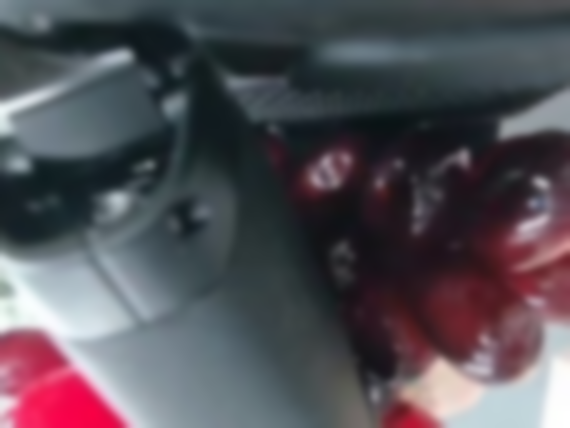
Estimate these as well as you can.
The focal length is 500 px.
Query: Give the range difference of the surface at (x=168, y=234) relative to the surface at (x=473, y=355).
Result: -3.7 cm
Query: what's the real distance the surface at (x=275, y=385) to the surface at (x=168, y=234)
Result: 2.9 cm
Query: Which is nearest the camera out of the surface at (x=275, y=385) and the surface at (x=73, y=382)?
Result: The surface at (x=275, y=385)
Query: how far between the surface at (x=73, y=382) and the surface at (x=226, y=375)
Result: 4.6 cm
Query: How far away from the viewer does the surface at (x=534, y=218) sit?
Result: 9.2 cm
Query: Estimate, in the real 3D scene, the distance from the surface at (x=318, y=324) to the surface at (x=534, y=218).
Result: 4.7 cm
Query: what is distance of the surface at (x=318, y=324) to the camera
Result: 7.6 cm
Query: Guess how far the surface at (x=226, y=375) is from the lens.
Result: 6.7 cm
